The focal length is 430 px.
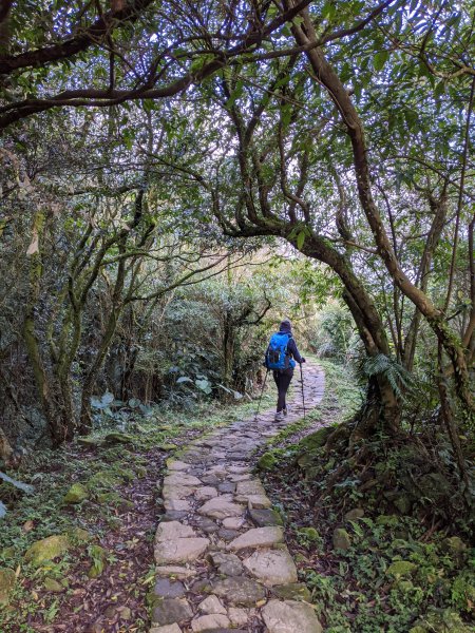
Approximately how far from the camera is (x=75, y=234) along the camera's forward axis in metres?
6.64

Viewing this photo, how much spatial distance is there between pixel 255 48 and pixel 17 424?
6.54 m

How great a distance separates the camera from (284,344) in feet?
26.0

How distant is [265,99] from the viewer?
387 centimetres

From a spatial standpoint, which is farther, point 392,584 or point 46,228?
point 46,228

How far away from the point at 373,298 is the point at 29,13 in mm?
5001

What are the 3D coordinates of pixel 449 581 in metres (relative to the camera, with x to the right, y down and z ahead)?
(1.52, 1.90, 3.10)

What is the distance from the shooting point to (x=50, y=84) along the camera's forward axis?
515 cm

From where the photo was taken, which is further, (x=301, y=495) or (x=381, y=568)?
(x=301, y=495)

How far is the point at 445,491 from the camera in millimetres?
3768

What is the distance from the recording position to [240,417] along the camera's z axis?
8445 millimetres

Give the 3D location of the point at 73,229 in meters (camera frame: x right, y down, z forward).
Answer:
(-2.53, -1.34, 6.66)

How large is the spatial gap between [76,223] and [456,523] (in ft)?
19.1

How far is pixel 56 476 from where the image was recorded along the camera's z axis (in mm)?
4664

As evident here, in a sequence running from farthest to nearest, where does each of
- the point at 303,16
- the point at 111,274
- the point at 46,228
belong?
the point at 111,274 > the point at 46,228 > the point at 303,16

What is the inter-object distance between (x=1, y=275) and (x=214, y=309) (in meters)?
5.32

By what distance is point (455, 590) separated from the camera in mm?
2977

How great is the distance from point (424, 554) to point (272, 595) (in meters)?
1.27

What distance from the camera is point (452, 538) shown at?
11.3 feet

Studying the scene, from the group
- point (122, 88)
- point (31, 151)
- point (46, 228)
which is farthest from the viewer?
point (46, 228)

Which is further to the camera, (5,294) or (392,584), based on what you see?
(5,294)

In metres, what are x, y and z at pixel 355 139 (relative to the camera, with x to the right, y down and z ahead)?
(0.94, -1.42, 3.46)

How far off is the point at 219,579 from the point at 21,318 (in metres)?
5.21
